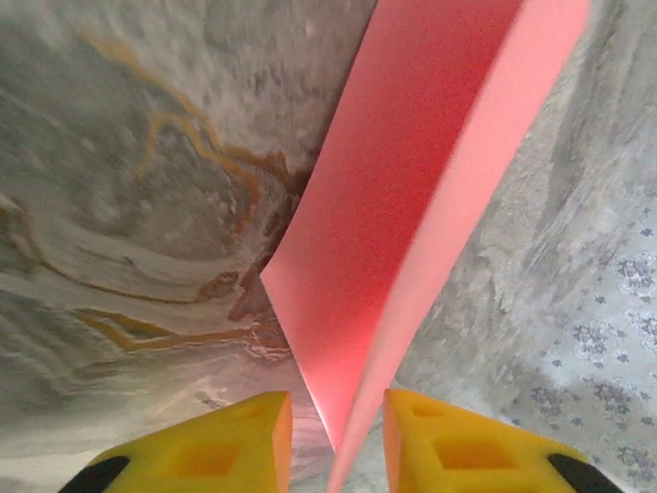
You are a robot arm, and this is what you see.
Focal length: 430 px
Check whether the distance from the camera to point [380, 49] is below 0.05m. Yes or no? no
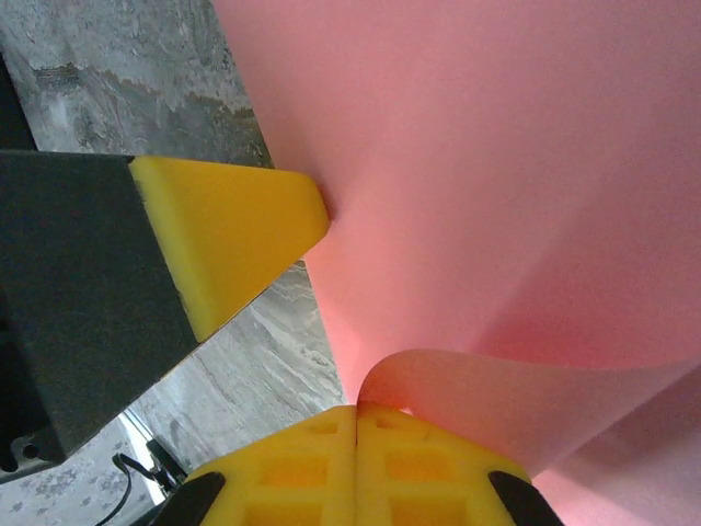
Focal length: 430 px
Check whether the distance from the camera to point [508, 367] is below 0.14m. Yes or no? yes
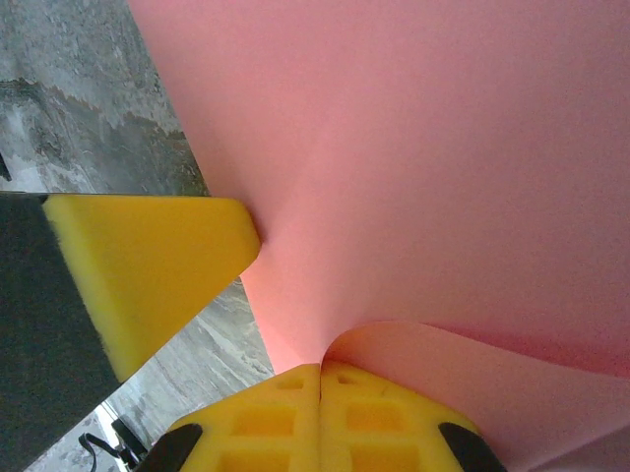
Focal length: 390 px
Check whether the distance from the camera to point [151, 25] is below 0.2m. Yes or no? yes
